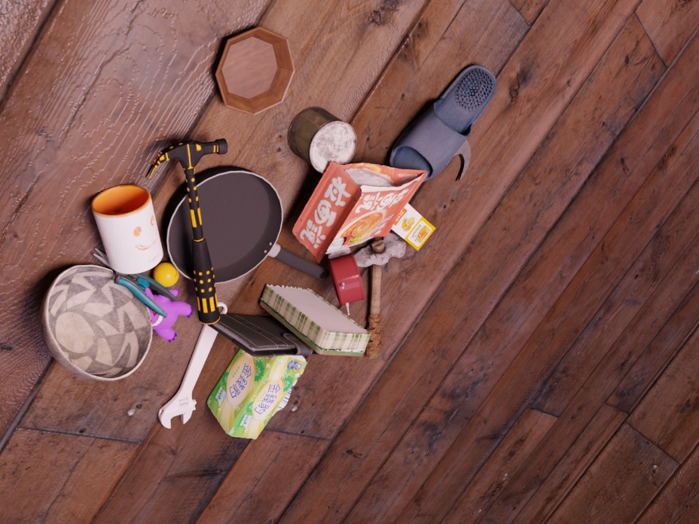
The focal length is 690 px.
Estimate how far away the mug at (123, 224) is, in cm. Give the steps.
Opposite edges: (117, 185), (140, 273)
Physical span across the line of sight: about 13.3 cm
Apparent span = sqrt((140 - 117)^2 + (273 - 185)^2) = 91 px
Depth = focal length * physical span / apparent span = 690 * 13.3 / 91 = 100.8 cm
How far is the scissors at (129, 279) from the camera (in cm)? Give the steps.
Opposite edges: (93, 255), (164, 310)
Physical span across the line of sight: about 14.0 cm
Apparent span = sqrt((164 - 93)^2 + (310 - 255)^2) = 90 px
Depth = focal length * physical span / apparent span = 690 * 14.0 / 90 = 107.3 cm
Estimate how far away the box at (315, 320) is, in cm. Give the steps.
Opposite edges: (268, 284), (362, 355)
Physical span across the line of sight: about 21.2 cm
Apparent span = sqrt((362 - 268)^2 + (355 - 284)^2) = 118 px
Depth = focal length * physical span / apparent span = 690 * 21.2 / 118 = 124.0 cm
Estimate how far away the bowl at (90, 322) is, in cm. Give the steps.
Opposite edges: (97, 265), (97, 380)
Physical span across the line of sight: about 17.2 cm
Apparent span = 380 - 265 = 115 px
Depth = focal length * physical span / apparent span = 690 * 17.2 / 115 = 103.2 cm
